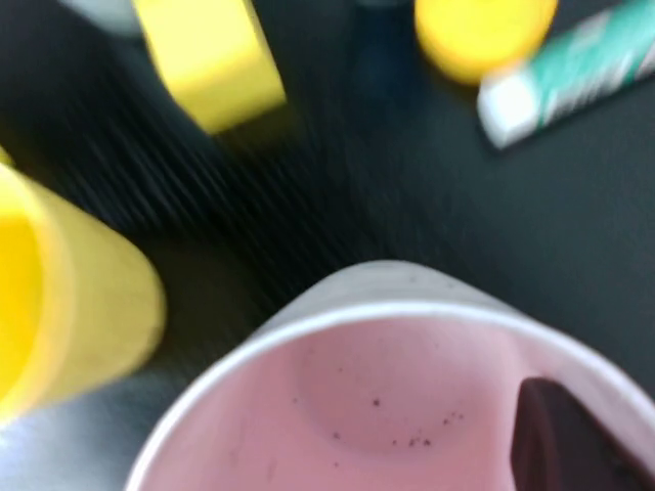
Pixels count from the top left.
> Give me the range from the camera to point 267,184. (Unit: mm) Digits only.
283
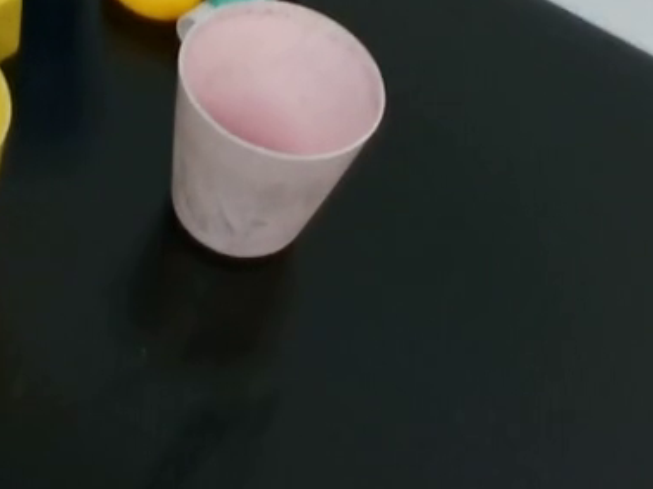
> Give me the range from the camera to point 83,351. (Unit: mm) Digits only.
420
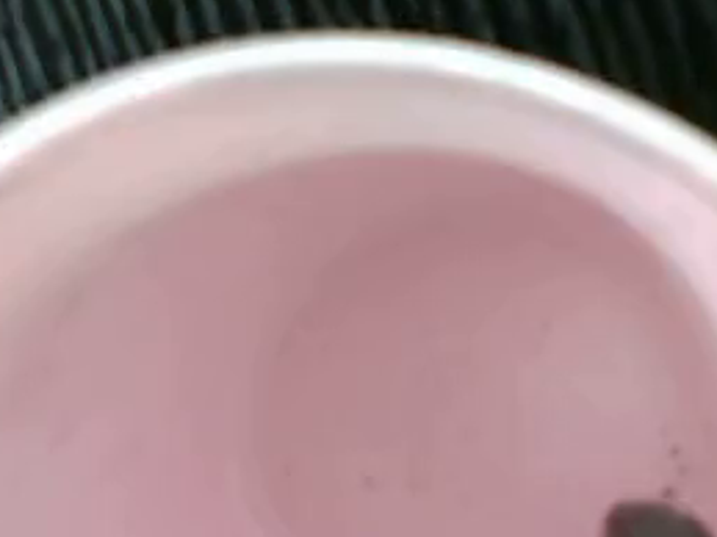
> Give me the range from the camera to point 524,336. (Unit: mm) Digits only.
223
